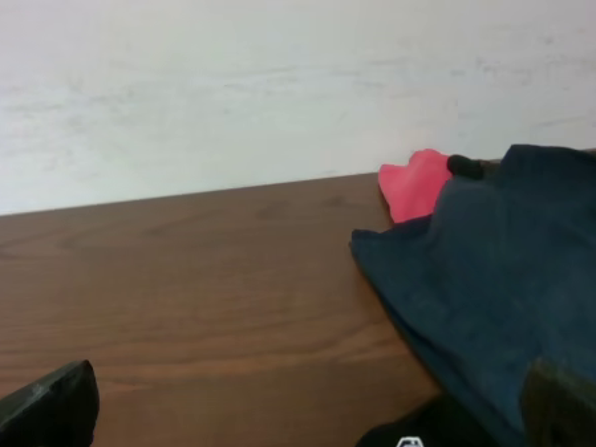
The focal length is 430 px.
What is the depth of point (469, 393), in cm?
25.1
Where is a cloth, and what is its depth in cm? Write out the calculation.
Position in the image: (413, 181)
Endpoints: (384, 196), (451, 173)
Size in the image = sqrt((451 - 384)**2 + (196 - 173)**2) = 71 px
True size ~ 7.7 cm
Depth = focal length * true size / size in the image = 430 * 7.7 / 71 = 46.6 cm
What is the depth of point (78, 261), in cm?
46.3
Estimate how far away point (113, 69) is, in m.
0.520
